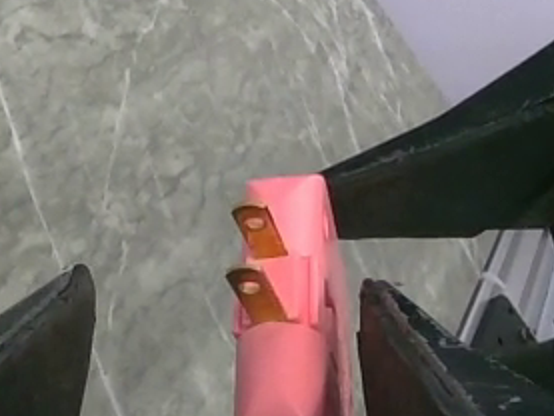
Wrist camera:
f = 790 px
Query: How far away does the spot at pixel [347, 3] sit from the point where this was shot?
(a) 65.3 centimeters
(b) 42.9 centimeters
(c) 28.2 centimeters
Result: (a) 65.3 centimeters
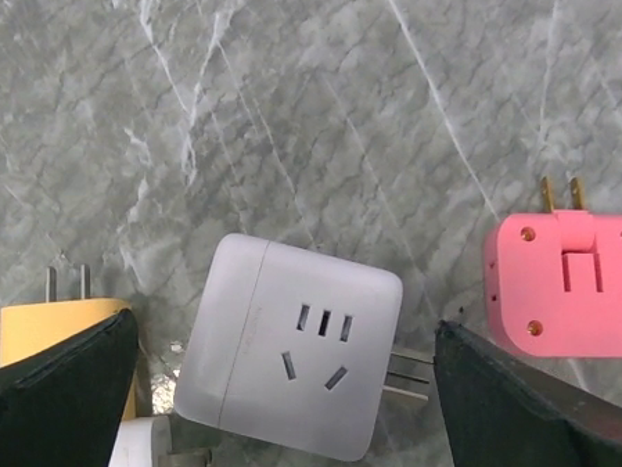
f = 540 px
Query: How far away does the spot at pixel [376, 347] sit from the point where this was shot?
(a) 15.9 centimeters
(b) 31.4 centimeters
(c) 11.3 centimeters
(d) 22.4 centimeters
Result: (a) 15.9 centimeters
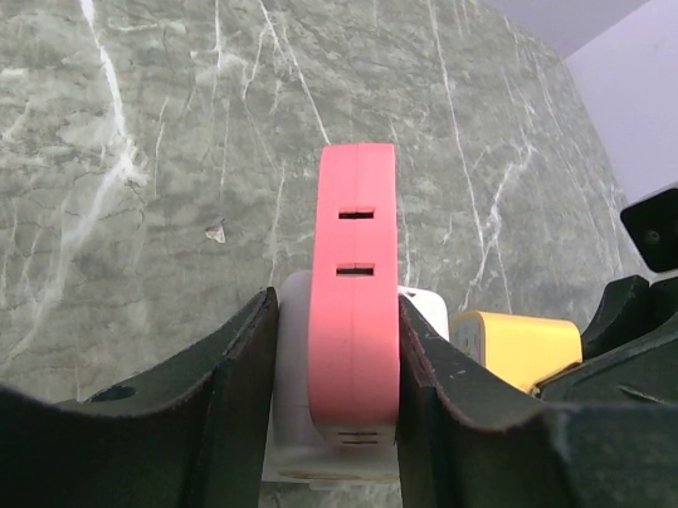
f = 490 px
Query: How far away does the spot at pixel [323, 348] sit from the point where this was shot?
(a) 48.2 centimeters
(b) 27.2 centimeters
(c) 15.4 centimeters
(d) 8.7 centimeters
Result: (d) 8.7 centimeters
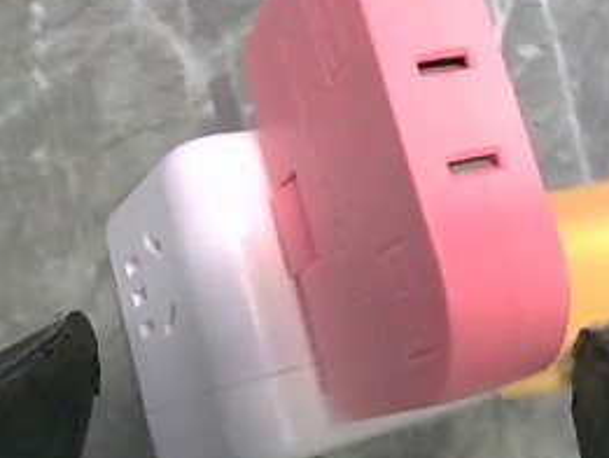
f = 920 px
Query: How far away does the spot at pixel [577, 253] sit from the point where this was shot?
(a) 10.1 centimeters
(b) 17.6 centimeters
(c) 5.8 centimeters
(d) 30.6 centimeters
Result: (b) 17.6 centimeters
